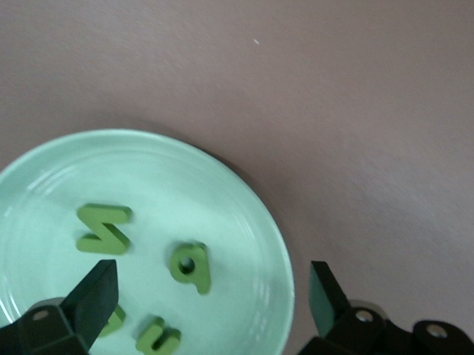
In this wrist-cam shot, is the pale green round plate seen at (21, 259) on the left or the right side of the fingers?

left

